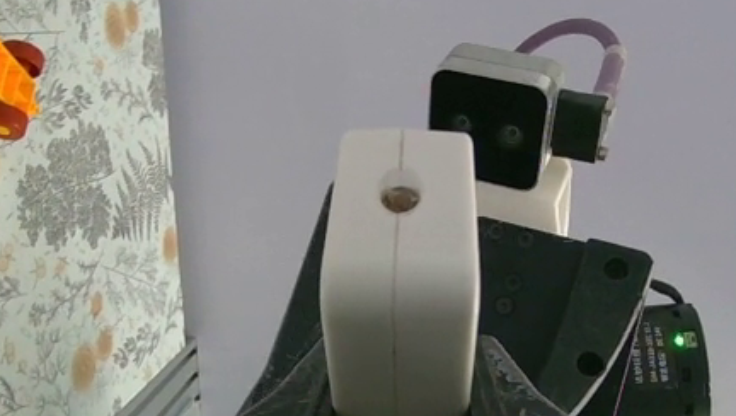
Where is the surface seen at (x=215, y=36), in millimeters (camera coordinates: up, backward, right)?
(184, -823, -164)

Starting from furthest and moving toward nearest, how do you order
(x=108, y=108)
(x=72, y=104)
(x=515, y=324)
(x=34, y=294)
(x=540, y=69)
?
(x=108, y=108)
(x=72, y=104)
(x=34, y=294)
(x=540, y=69)
(x=515, y=324)

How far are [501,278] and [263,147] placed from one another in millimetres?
630

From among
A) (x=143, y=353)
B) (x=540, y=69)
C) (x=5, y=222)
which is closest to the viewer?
(x=540, y=69)

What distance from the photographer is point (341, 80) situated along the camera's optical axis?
0.814 metres

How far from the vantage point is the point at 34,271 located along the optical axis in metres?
0.551

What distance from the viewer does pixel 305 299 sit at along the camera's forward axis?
0.714 ft

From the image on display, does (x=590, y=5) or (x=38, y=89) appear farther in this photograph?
(x=590, y=5)

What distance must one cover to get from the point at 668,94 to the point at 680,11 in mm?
86

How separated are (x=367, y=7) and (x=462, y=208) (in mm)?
730

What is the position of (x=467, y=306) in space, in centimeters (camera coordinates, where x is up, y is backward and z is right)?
(-1.3, -9.4, 1.3)

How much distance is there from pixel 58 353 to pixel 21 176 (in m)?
0.142

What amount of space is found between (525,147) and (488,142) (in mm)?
13

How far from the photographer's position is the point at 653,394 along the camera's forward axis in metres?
0.278

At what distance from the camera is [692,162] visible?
0.776 meters

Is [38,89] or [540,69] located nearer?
[540,69]

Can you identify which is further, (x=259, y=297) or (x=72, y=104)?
(x=259, y=297)

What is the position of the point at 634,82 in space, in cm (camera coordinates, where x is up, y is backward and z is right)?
(13.4, -77.2, 28.6)

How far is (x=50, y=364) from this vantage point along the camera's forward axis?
568mm

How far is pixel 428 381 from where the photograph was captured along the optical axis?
10.0 centimetres

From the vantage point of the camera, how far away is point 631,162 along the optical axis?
2.577 ft

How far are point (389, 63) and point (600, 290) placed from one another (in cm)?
62.0

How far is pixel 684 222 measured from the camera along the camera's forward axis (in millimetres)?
788
